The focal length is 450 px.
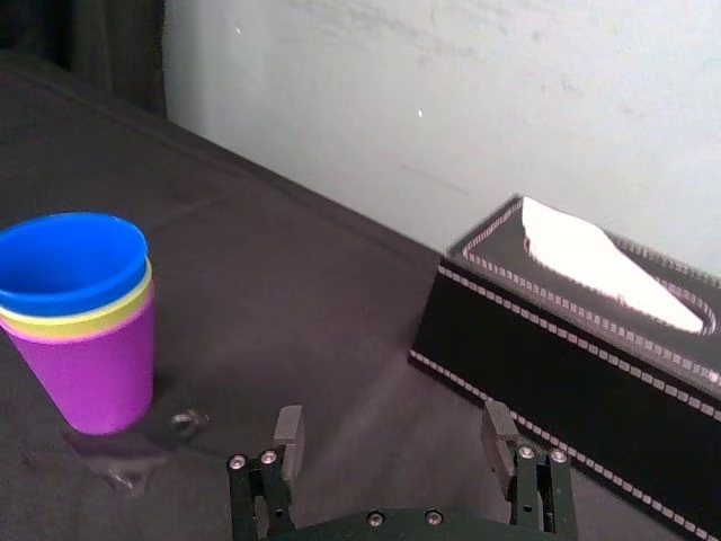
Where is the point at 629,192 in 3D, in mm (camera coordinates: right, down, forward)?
(326, -106, 544)

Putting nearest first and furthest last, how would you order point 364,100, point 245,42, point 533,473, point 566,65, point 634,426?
1. point 533,473
2. point 634,426
3. point 566,65
4. point 364,100
5. point 245,42

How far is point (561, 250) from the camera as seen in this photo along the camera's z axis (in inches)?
10.57

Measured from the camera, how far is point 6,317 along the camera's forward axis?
0.572 feet

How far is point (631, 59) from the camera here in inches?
19.26

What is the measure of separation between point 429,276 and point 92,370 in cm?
27.8

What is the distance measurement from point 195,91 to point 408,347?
850 millimetres

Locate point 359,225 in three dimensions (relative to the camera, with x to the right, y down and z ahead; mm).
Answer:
(-5, -53, 455)

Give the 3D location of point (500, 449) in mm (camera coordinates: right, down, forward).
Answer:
(48, 61, 156)

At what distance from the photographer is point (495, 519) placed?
0.237 meters

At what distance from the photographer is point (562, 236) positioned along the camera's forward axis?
0.898ft

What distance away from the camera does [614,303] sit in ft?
0.812

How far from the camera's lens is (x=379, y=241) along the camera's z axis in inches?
17.20

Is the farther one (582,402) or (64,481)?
(582,402)

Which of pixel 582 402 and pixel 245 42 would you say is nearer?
pixel 582 402

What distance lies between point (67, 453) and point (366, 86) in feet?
2.074

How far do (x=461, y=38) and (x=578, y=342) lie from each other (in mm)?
500

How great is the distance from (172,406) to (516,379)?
0.204 metres

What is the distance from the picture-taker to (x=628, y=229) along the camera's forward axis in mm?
561

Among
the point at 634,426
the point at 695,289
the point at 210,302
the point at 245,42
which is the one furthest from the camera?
the point at 245,42

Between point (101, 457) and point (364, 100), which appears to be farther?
point (364, 100)

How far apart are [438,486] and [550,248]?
0.507 ft

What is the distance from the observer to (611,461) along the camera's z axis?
25.1cm
